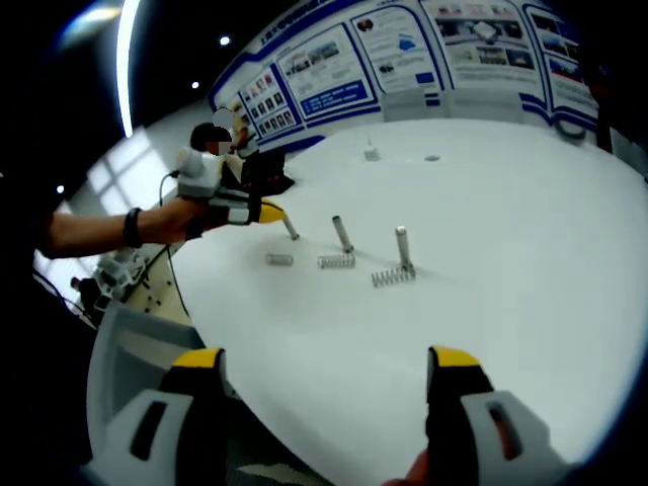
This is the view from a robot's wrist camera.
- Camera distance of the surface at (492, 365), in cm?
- 12.3 centimetres
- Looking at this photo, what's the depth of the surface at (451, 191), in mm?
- 322 millimetres
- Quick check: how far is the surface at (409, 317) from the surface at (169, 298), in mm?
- 2610 millimetres
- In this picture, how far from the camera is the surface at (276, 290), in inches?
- 11.8 inches
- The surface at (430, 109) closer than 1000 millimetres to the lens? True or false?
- false
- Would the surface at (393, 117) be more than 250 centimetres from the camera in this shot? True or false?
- false
